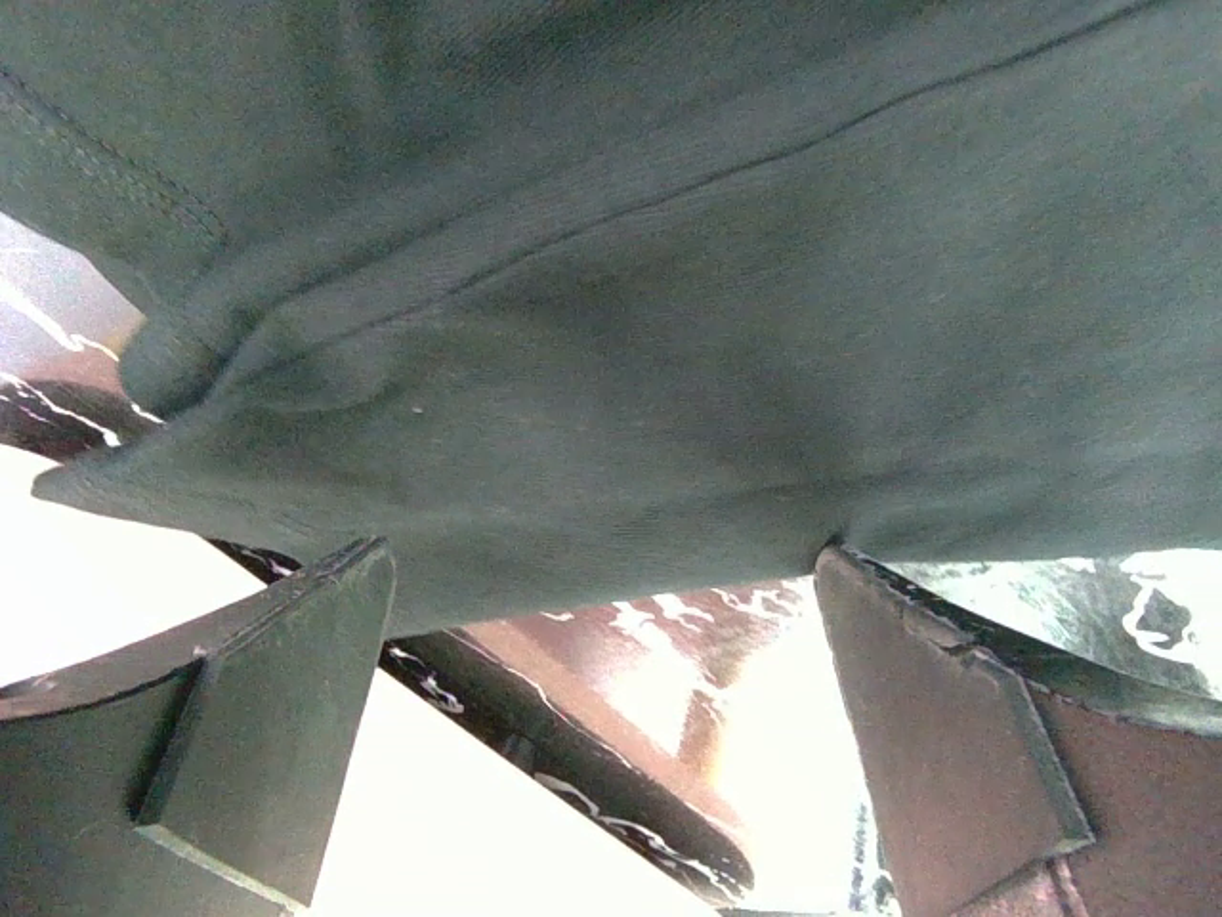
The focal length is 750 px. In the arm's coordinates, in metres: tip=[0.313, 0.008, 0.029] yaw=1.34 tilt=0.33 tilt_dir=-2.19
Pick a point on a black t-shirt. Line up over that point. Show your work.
Black t-shirt: pixel (650, 306)
Spot straight below the gripper: (624, 515)
Gap right in the image: about 0.006 m
Gap up in the image: about 0.055 m
Image right, in the arm's axes = (cos(yaw), sin(yaw)) = (cos(1.34), sin(1.34)) = (0.229, 0.973)
Image up, in the arm's axes = (-sin(yaw), cos(yaw)) = (-0.973, 0.229)
Move = gap right * image right + gap up * image up = 0.006 * (0.229, 0.973) + 0.055 * (-0.973, 0.229) = (-0.052, 0.018) m
New position = tip + move = (0.313, 0.008) + (-0.052, 0.018) = (0.261, 0.026) m
Distance to move = sqrt((-0.052)^2 + 0.018^2) = 0.055 m
Lined up already (within 0.02 m)? 0.055 >= 0.02, so no
